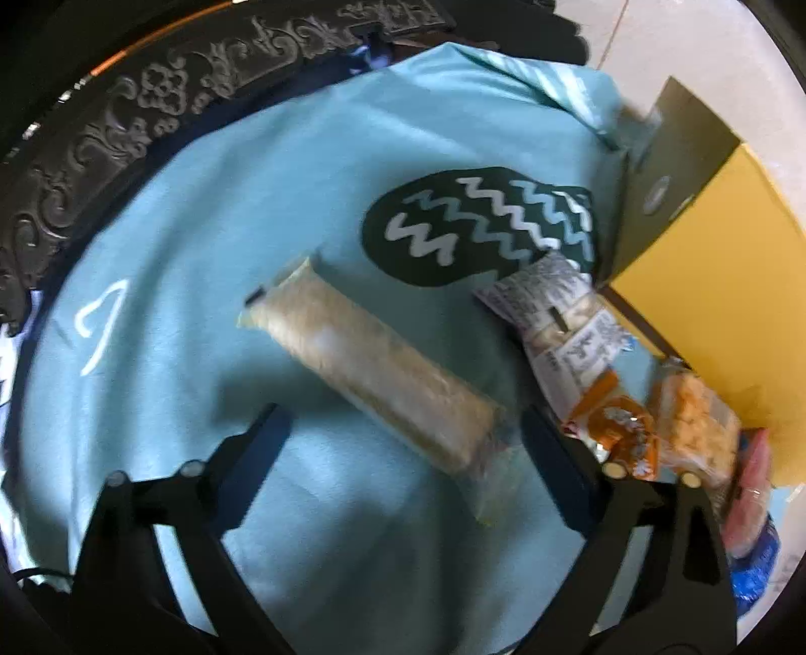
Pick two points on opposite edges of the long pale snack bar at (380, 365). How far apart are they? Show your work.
True span ≈ 3.0 cm
Edges: (353, 404), (402, 336)
Span in the image = √((402 - 353)² + (404 - 336)²) = 84 px
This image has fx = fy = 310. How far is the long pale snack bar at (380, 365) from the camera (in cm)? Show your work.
Depth = focal length × true span / span in the image = 310 × 3.0 / 84 = 11.1 cm
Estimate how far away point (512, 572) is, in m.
0.091
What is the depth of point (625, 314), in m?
0.132
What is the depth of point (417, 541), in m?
0.096
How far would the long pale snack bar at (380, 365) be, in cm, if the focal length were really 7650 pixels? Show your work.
Depth = focal length × true span / span in the image = 7650 × 3.0 / 84 = 273.2 cm
